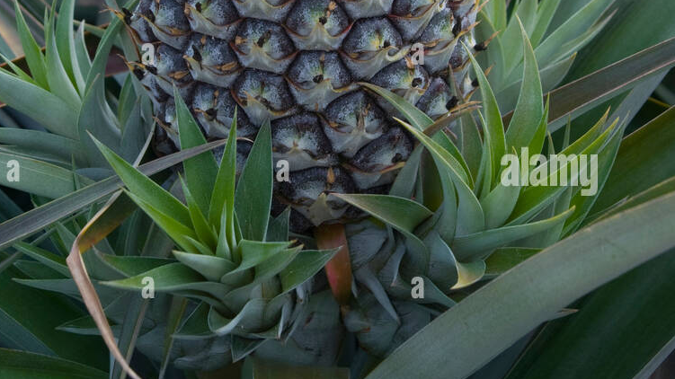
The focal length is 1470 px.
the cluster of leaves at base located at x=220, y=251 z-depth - 50.6 cm
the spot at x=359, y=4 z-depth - 51.1 cm
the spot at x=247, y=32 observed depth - 51.5 cm
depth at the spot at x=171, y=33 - 53.2 cm
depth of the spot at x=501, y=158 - 51.8 cm
